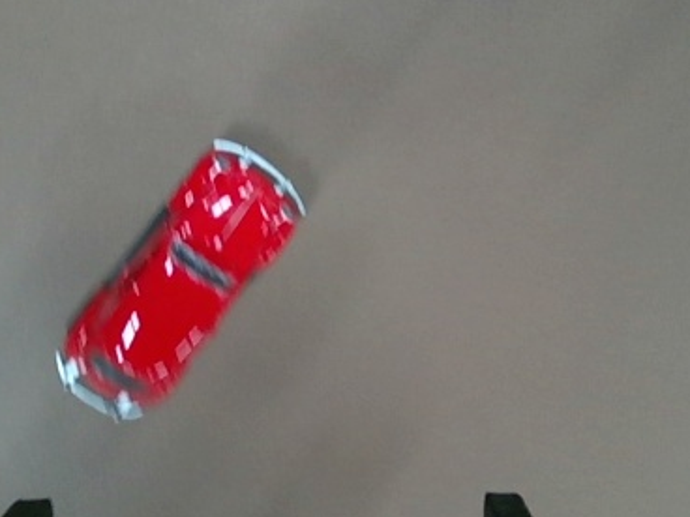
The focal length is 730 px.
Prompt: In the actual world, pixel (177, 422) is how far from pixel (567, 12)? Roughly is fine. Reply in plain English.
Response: Straight-line distance, pixel (177, 422) to pixel (567, 12): 231 mm.

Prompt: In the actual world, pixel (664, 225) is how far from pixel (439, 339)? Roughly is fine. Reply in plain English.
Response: Straight-line distance, pixel (664, 225) to pixel (439, 339): 110 mm.

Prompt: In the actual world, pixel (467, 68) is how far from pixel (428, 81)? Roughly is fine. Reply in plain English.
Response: Straight-line distance, pixel (467, 68) to pixel (428, 81): 17 mm.

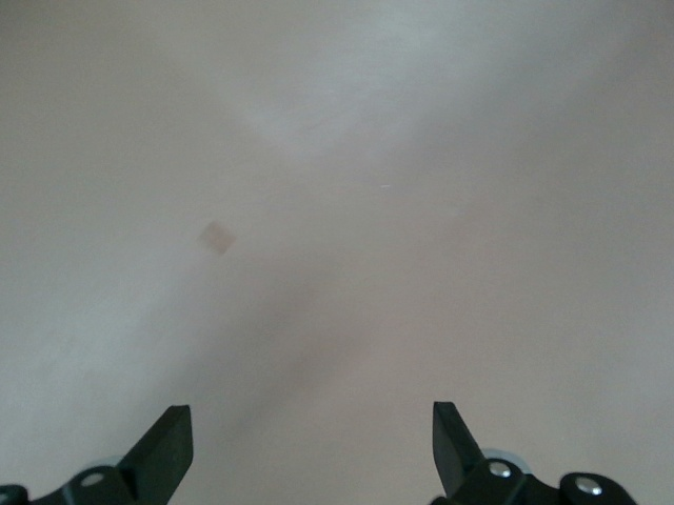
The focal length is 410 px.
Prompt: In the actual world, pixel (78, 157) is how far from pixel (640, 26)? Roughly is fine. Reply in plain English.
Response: Straight-line distance, pixel (78, 157) to pixel (640, 26): 569 mm.

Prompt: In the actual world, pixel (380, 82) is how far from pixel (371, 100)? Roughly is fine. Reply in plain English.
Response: Straight-line distance, pixel (380, 82) to pixel (371, 100): 19 mm.

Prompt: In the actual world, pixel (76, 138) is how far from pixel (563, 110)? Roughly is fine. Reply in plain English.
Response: Straight-line distance, pixel (76, 138) to pixel (563, 110): 482 mm.

